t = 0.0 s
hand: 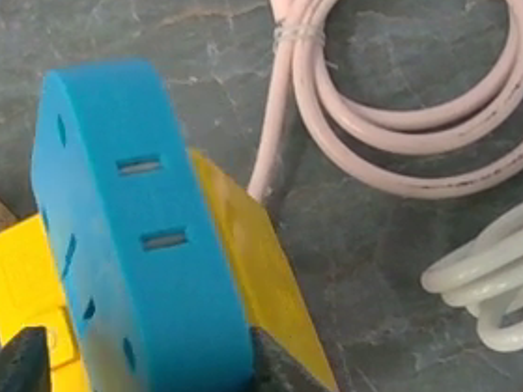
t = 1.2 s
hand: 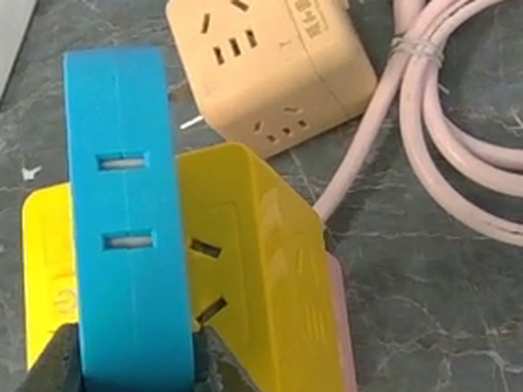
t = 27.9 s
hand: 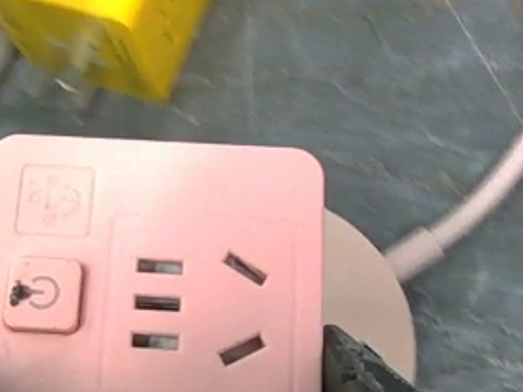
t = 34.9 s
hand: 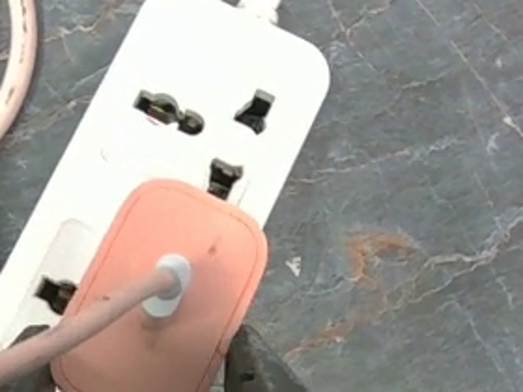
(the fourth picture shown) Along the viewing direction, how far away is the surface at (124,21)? Somewhere near 225 millimeters.
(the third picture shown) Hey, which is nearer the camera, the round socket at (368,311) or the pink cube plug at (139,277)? The pink cube plug, by the look of it.
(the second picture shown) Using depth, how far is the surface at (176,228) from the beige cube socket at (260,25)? Roughly 167 millimeters in a straight line.
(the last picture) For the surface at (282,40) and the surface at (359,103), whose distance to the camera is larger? the surface at (359,103)
